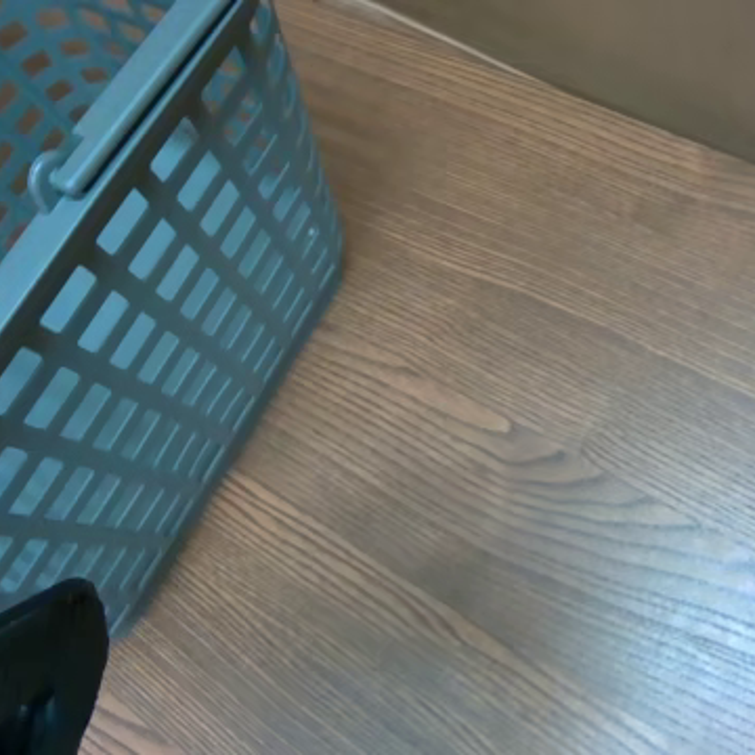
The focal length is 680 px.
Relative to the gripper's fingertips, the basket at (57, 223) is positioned 0.13 metres left, 0.02 metres up and 0.15 metres forward.
